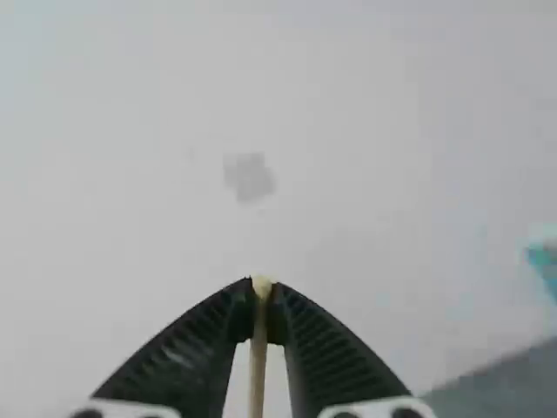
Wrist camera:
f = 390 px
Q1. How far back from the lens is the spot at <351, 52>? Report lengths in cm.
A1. The camera is 50.7 cm from the spot at <351, 52>.

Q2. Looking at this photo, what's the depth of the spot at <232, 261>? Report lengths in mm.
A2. I'd estimate 555 mm.

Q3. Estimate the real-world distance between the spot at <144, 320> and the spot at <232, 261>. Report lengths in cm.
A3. Around 15.8 cm, point to point.

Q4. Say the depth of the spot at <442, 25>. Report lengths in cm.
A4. I'd say 49.7 cm.

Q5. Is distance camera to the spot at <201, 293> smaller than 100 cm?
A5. yes

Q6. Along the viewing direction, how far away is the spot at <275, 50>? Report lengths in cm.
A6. About 50.9 cm.

